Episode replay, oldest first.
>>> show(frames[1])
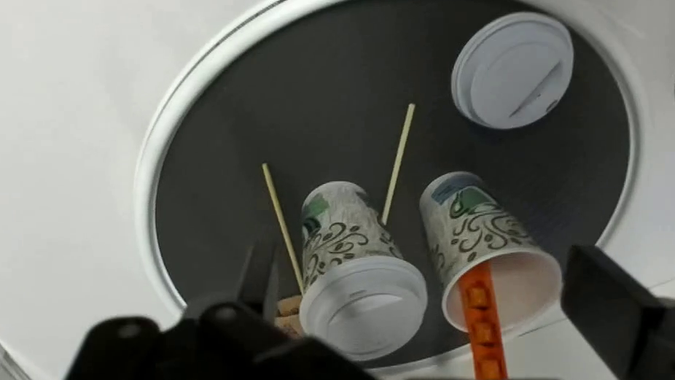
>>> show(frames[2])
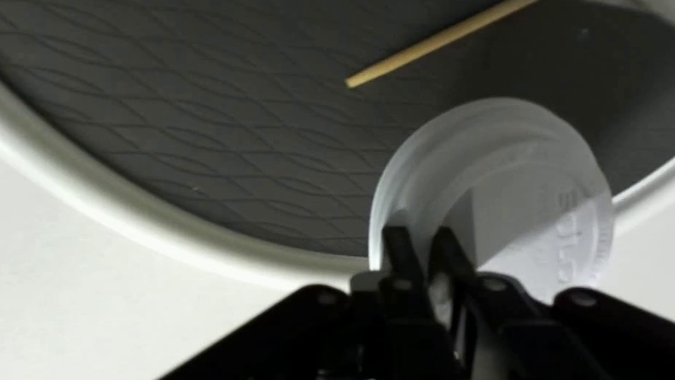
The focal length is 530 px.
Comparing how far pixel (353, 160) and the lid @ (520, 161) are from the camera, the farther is pixel (353, 160).
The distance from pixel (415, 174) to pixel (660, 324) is 7.9 cm.
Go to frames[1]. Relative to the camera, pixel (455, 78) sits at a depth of 40.1 cm.
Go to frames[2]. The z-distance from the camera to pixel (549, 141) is 16.5 cm.
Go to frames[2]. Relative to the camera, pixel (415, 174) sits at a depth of 17.1 cm.
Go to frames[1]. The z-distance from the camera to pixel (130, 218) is 45.5 cm.
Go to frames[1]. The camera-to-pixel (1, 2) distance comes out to 34.5 cm.
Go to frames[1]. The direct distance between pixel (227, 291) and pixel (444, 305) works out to 20.6 cm.
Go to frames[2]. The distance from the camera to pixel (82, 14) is 16.9 cm.
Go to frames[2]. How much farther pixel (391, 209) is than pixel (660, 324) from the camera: 6.0 cm.
